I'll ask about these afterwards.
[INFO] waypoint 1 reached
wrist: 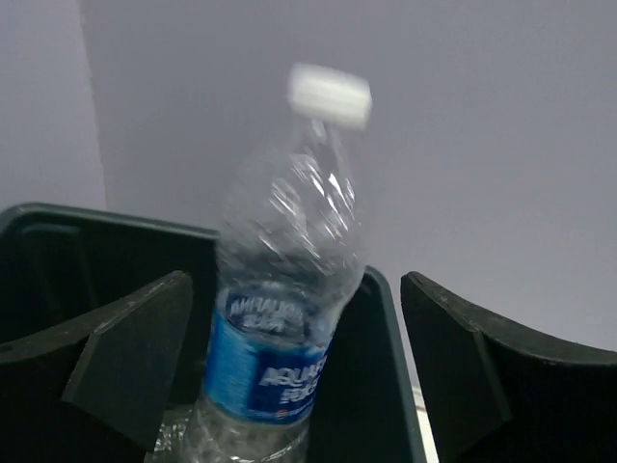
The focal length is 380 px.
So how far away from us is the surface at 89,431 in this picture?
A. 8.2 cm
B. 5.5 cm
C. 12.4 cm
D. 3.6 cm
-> A
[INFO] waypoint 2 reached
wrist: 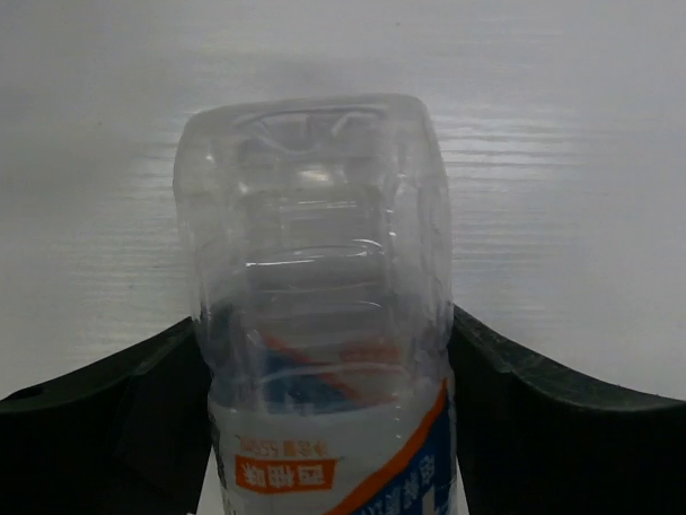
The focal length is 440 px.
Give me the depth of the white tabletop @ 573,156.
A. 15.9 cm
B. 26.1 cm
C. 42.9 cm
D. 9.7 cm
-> A
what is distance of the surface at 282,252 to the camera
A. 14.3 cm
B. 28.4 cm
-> A
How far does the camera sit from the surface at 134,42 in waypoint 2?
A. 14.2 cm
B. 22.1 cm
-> A
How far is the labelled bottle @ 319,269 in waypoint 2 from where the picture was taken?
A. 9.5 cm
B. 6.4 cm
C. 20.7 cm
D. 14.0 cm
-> D
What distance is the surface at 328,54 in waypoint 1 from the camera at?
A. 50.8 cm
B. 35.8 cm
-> B
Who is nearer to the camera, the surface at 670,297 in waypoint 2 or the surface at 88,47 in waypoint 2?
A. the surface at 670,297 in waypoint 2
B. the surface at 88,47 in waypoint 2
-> B
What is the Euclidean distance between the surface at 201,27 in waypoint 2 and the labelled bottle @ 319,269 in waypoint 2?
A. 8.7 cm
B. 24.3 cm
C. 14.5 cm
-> A
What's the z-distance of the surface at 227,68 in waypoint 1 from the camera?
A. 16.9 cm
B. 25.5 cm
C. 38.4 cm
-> C
